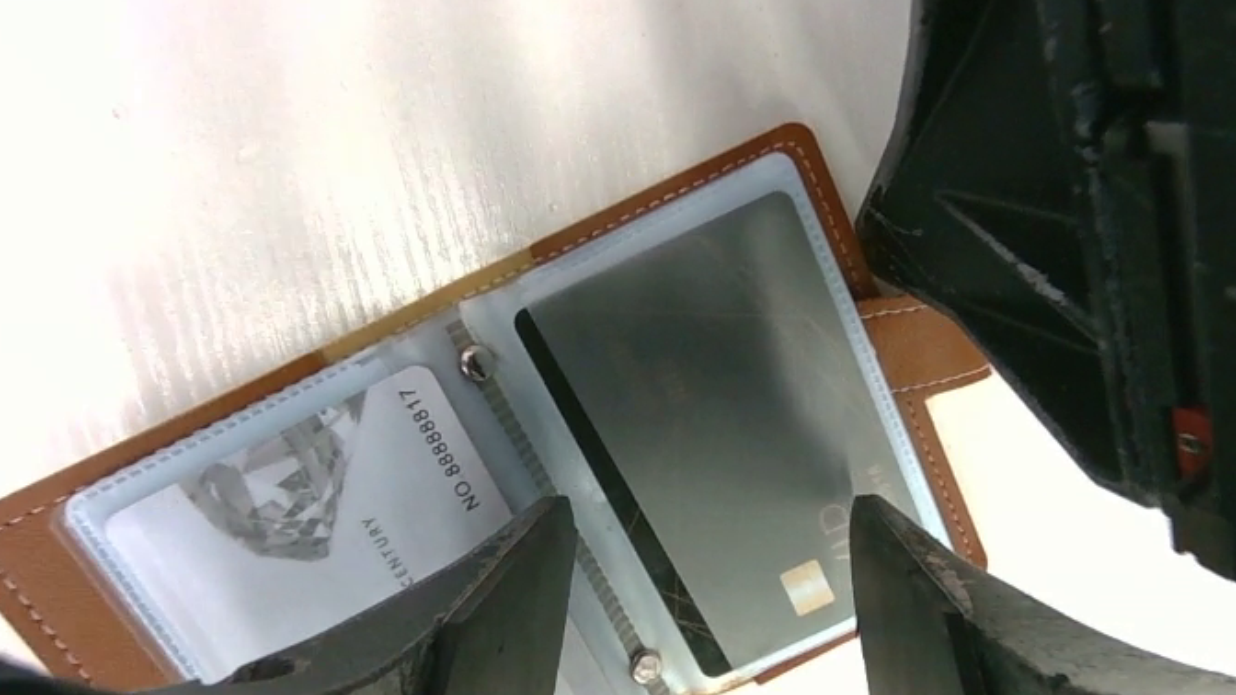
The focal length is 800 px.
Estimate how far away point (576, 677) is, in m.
0.169
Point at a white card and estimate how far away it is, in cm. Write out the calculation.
Pixel: (267, 548)
Endpoints: (153, 605), (471, 443)
Size in pixels = √((471 − 153)² + (605 − 443)²) = 357 px
Real size ≈ 6.7 cm
Depth = focal length × real size ÷ size in pixels = 800 × 6.7 ÷ 357 = 15.0 cm
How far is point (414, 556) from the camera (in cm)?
14.9
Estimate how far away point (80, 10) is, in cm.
13.1
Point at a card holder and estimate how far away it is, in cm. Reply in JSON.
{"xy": [688, 333], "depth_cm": 15.0}
